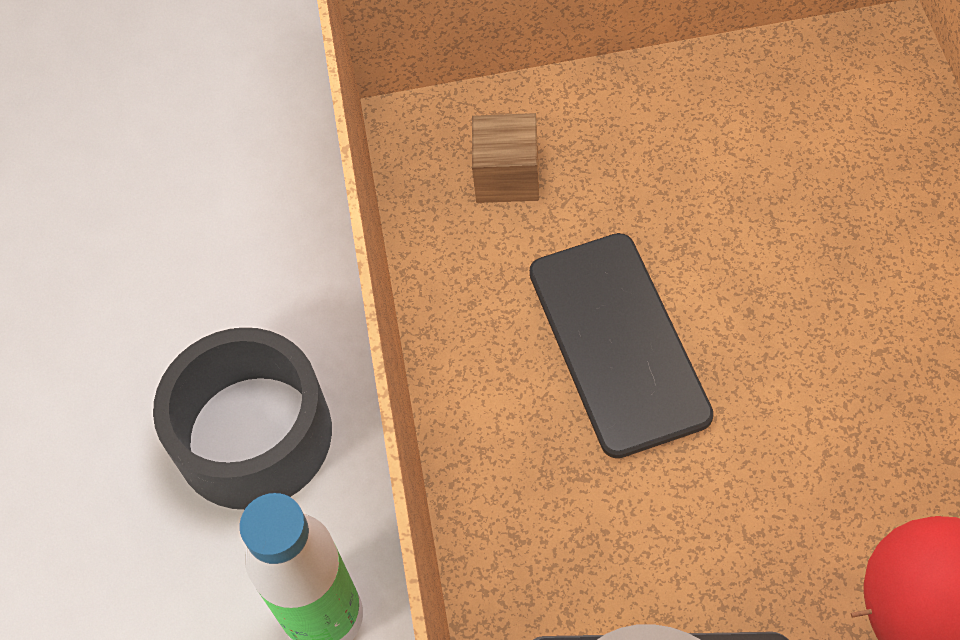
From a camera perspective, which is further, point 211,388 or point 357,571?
point 211,388

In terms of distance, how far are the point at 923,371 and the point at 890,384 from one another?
22 mm

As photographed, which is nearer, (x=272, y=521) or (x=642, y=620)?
(x=272, y=521)

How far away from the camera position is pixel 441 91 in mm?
912

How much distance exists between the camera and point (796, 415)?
776mm

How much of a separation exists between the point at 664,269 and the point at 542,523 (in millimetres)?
183

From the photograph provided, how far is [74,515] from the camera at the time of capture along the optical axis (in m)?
0.780

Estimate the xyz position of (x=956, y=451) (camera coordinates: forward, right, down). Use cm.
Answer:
(75.9, 27.0, 7.5)

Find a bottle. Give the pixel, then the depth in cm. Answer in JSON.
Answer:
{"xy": [299, 571], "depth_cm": 63.3}

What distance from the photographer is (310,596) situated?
64.9 cm

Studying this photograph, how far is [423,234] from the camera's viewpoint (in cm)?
85.6

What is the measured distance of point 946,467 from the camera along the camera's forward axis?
755 mm

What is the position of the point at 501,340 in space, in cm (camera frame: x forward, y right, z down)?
(81.4, 1.3, 1.2)

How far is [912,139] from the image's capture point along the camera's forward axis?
866 mm

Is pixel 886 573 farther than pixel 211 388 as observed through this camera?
No

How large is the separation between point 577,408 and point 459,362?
0.254 feet

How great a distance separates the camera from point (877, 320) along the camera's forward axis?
80.3cm

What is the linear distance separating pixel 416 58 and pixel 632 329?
0.786 ft
